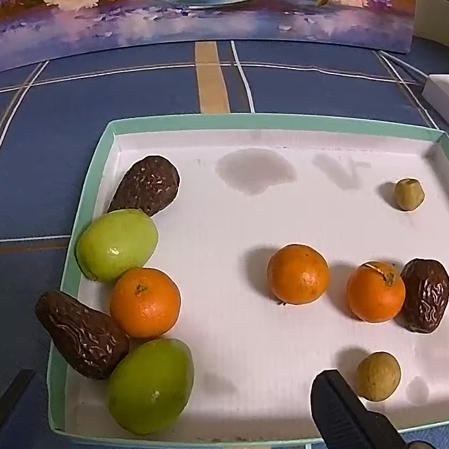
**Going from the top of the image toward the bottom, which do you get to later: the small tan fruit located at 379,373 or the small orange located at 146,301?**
the small tan fruit

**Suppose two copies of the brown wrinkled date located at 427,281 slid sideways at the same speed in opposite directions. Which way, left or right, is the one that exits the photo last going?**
left

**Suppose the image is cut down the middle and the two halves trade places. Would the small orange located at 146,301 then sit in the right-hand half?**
yes

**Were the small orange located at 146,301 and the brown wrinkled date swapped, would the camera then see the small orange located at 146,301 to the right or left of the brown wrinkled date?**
right

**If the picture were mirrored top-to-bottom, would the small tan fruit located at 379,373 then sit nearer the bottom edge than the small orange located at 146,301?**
no

